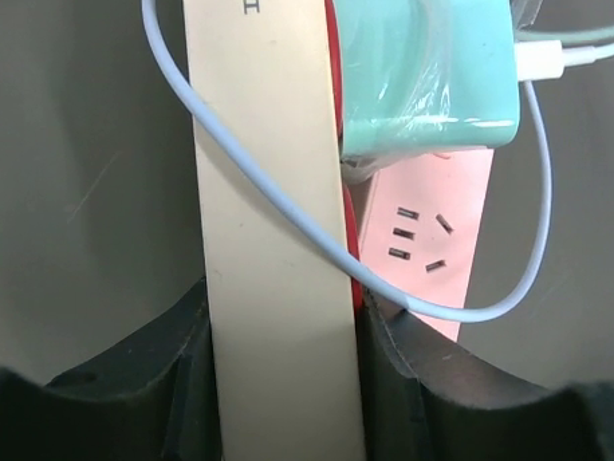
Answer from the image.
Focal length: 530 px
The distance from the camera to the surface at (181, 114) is 0.162 metres.
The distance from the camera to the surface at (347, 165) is 0.135 metres.
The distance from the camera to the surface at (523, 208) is 0.221 metres.
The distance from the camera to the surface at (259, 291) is 0.103 metres.
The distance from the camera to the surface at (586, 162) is 0.237 metres.
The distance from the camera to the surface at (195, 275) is 0.164 metres.
